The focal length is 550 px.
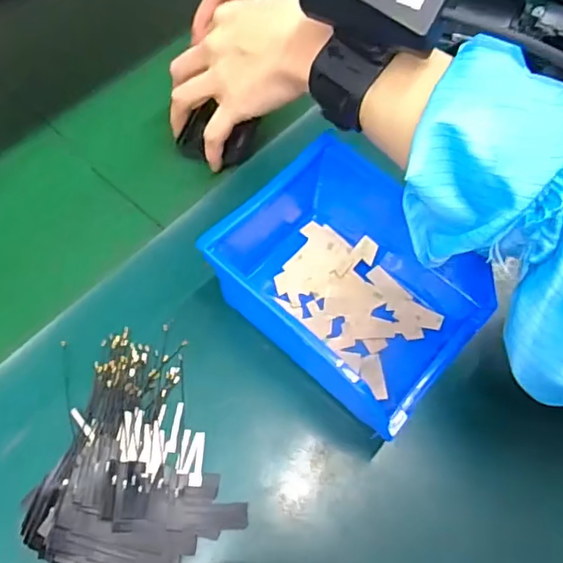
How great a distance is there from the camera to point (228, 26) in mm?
342

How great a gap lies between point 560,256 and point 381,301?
0.457 feet

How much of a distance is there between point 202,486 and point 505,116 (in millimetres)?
238

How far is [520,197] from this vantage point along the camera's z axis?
217 millimetres

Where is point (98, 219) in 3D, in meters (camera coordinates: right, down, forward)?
(-0.130, -0.044, 0.396)

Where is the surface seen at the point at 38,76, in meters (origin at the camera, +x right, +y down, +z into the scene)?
(-0.207, -0.175, 0.472)

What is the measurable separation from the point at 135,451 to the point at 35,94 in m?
0.323

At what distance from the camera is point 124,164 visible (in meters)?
0.409

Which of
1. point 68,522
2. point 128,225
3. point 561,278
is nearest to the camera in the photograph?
point 561,278

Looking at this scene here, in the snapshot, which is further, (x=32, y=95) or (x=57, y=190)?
(x=32, y=95)

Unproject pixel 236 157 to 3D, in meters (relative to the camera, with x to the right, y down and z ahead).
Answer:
(-0.033, -0.092, 0.411)

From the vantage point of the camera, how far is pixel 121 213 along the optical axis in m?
0.399

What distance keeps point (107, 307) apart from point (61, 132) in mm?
155

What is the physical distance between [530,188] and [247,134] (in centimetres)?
24.2

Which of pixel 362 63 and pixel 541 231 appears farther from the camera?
pixel 362 63

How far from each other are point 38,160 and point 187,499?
0.265 meters

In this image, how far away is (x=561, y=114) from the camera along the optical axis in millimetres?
213

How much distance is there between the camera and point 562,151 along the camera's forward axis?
0.688ft

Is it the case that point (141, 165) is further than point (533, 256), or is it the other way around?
point (141, 165)

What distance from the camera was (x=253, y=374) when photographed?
333 millimetres

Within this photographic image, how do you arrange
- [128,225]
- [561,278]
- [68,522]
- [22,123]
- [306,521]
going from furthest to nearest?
[22,123], [128,225], [306,521], [68,522], [561,278]

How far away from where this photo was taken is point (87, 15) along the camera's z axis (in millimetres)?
500

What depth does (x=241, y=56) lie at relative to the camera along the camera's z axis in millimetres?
340
